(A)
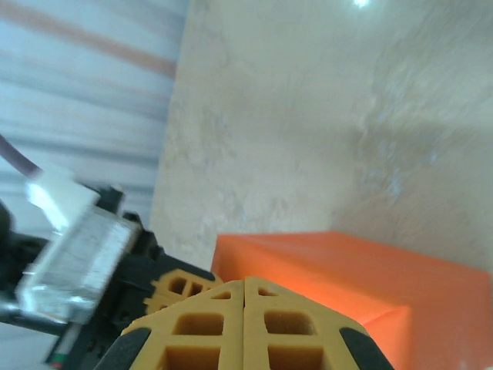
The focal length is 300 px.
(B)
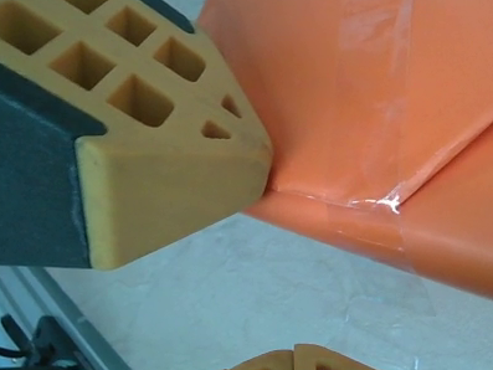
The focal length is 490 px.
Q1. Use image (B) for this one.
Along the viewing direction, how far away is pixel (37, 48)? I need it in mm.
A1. approx. 96 mm

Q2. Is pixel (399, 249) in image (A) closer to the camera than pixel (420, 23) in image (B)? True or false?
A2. false

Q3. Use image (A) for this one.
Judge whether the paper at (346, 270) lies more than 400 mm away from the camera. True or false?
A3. false

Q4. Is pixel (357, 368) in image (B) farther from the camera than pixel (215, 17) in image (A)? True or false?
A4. false

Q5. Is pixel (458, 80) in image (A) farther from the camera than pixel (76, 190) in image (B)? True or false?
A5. true

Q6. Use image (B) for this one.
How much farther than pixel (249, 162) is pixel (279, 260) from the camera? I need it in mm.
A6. approx. 205 mm

